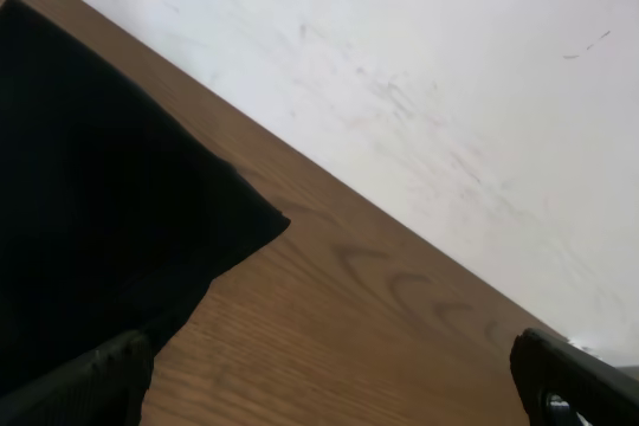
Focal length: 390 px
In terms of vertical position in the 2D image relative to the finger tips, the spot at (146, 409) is further down.
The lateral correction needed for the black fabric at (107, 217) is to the left.
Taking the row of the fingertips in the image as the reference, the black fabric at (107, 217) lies above it.
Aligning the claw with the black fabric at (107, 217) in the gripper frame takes 0.144 m left and 0.036 m down.
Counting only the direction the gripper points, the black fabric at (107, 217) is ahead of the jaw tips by 0.145 m.
